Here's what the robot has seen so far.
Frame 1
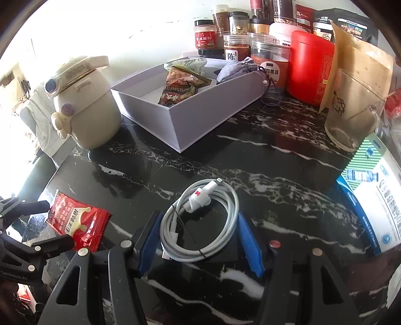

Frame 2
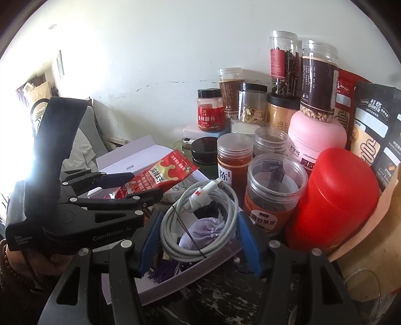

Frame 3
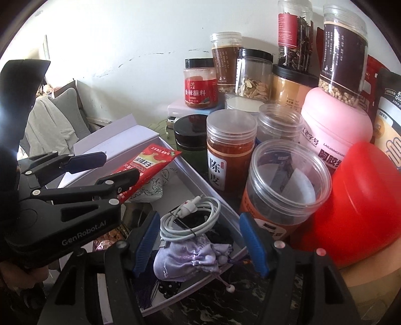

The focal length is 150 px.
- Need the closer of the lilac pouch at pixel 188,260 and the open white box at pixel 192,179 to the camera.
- It's the lilac pouch.
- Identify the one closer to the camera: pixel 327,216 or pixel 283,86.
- That would be pixel 327,216.
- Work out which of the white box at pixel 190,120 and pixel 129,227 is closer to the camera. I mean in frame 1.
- Should be pixel 129,227.
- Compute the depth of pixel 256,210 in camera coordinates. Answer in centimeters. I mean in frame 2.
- About 19.6 cm.
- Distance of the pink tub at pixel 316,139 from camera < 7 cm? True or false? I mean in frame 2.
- false
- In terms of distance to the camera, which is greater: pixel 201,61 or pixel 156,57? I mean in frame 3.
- Pixel 156,57 is more distant.
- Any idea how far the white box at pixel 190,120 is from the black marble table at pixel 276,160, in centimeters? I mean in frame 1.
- Close to 10.8 cm.
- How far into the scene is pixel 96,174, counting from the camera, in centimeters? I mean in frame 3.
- Pixel 96,174 sits about 22.4 cm away.
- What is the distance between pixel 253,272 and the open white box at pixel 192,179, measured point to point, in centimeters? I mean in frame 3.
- They're about 15.1 cm apart.
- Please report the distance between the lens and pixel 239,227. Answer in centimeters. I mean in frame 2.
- Roughly 11.2 cm from the viewpoint.
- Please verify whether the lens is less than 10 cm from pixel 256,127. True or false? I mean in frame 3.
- false
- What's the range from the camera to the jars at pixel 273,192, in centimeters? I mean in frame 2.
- About 16.3 cm from the camera.
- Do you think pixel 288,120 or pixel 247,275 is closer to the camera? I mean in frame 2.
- Should be pixel 247,275.
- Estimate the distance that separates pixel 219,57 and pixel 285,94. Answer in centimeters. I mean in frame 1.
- It's about 18.5 cm.
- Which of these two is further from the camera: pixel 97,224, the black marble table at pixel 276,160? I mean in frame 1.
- I'd go with the black marble table at pixel 276,160.
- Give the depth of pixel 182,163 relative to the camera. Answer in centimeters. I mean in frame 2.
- Its depth is about 19.6 cm.
